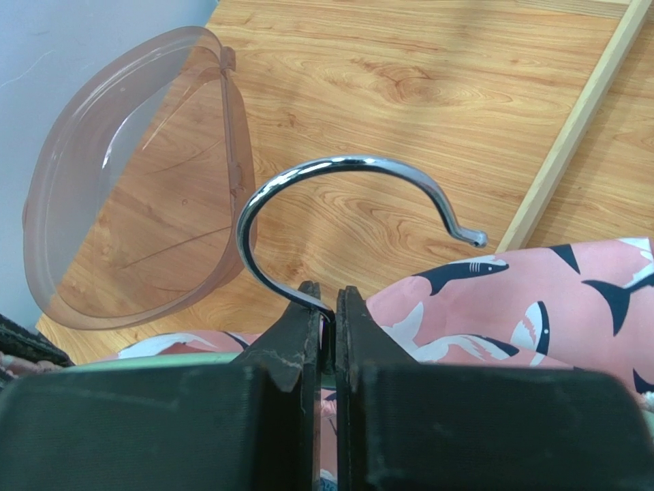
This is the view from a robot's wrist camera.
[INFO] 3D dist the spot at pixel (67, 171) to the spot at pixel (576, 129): 0.718 m
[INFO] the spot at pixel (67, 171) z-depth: 0.701 m
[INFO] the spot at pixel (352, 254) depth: 0.531 m
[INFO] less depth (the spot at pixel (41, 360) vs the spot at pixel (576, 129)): The spot at pixel (41, 360)
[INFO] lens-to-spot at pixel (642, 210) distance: 0.415 m
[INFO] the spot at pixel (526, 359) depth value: 0.315 m
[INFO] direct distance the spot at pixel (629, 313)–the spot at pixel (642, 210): 0.162 m
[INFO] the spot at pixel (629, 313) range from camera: 0.307 m
